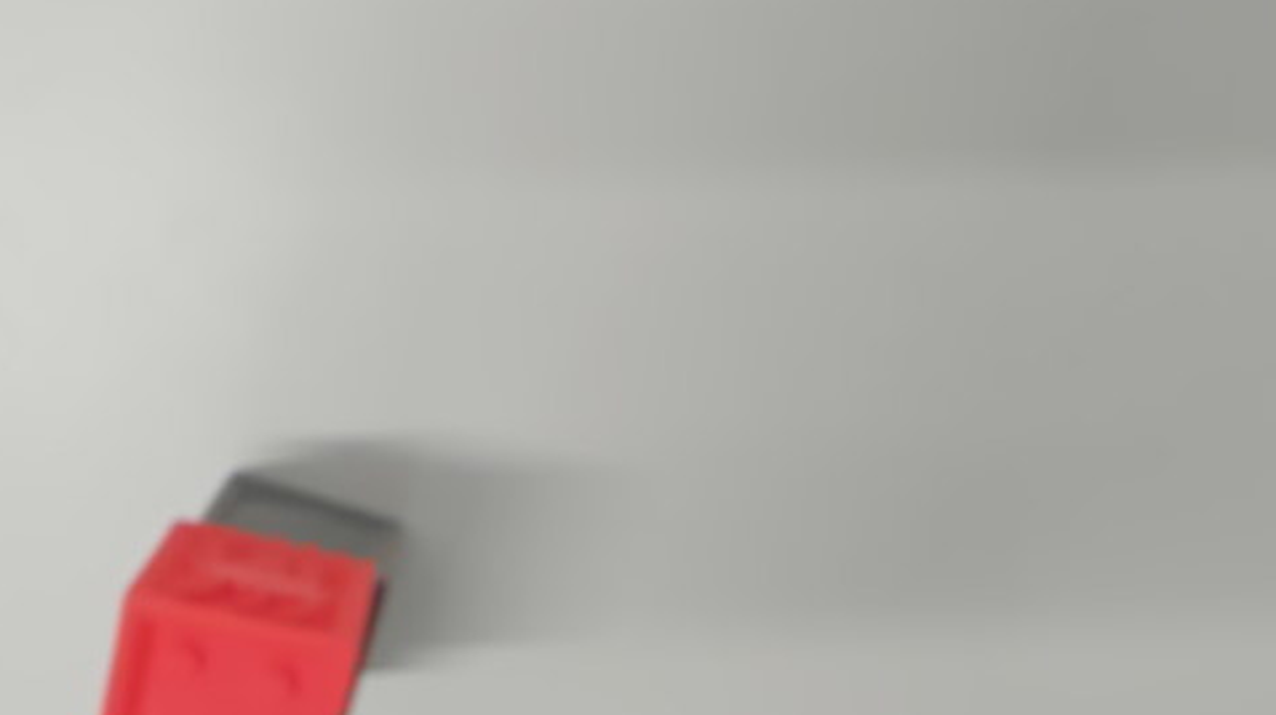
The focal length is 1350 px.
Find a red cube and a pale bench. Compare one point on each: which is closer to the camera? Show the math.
Red cube: pixel (230, 678), depth ≈ 31.6 cm
Pale bench: pixel (839, 281), depth ≈ 39.3 cm
Compare the depths: 31.6 < 39.3
Closer to the camera: red cube
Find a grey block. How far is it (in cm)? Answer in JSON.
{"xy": [316, 510], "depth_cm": 40.6}
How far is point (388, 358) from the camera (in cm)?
39.8
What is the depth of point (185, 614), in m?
0.311
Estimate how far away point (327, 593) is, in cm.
33.8
